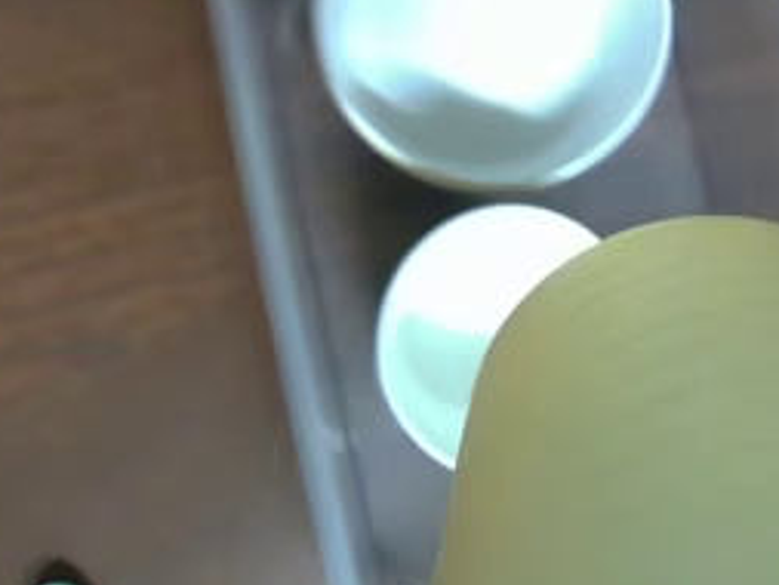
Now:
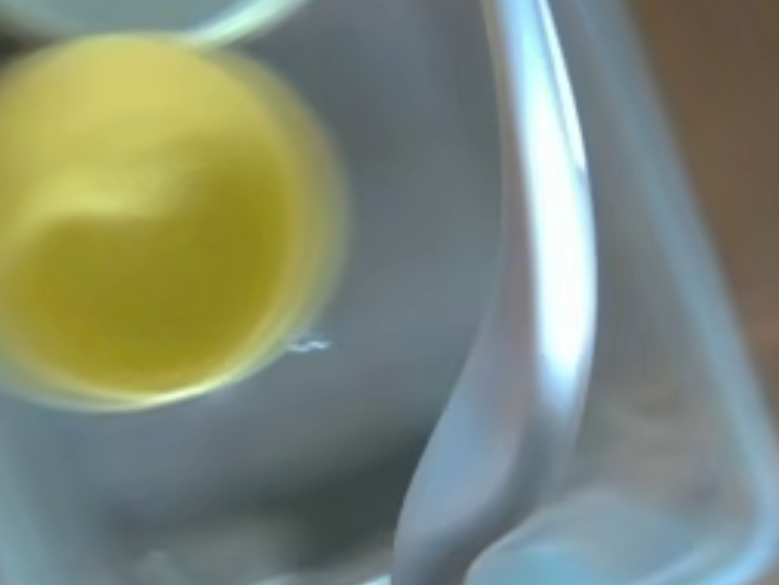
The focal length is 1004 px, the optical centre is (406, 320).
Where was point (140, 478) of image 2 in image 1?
[382, 529]
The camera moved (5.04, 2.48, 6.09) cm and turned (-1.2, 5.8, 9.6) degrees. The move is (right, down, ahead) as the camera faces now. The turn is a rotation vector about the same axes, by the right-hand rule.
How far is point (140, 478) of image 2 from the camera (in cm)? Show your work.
In image 1: (382, 529)
Lens distortion: small
With the camera's turn undone = (382, 529) rotated by (1.2, -5.8, -9.6) degrees = (314, 518)
Disparity in x = 314 − 140 = 174 px
Pixels from centre = 314 − 406 = -92 px
Depth = (focal length × move right − pixels from centre × move ahead) / disparity = (1004 × 5.04 − (-92) × 6.09) / 174 = (5060.16 − (-560.28)) / 174 = 5620.44 / 174 = 32.3 cm
